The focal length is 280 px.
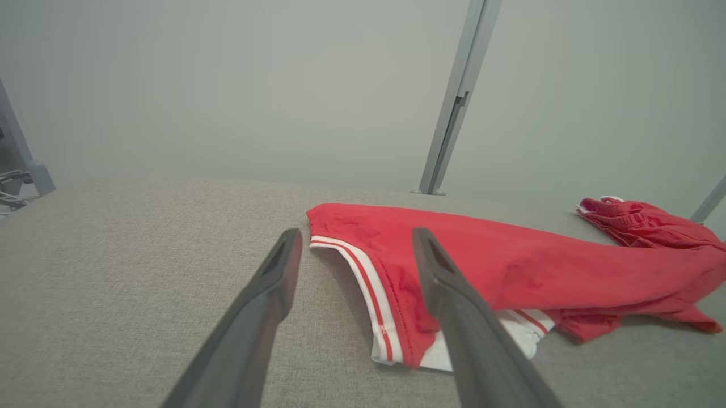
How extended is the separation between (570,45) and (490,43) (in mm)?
197

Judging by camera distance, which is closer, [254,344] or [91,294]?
[254,344]

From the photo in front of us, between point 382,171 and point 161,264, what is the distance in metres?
0.563

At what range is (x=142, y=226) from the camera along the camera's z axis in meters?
0.289

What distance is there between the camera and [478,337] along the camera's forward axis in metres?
0.063

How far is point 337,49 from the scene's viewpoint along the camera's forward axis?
58.9 centimetres

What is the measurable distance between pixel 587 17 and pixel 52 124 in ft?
4.003

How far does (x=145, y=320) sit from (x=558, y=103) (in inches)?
34.92

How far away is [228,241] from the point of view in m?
0.280

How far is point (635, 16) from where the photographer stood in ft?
1.983

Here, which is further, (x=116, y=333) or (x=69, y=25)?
(x=69, y=25)

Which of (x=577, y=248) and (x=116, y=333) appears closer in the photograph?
(x=116, y=333)

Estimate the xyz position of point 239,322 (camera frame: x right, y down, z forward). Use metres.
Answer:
(-0.029, 0.030, 0.067)

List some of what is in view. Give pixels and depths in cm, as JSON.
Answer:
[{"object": "garment", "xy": [510, 272], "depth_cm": 20.8}]

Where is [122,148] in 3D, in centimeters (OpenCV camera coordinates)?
(-55.4, -11.5, 64.1)

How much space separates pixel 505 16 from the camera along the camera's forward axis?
1.960ft

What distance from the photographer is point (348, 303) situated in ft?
0.761

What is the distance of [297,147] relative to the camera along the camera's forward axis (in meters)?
0.685
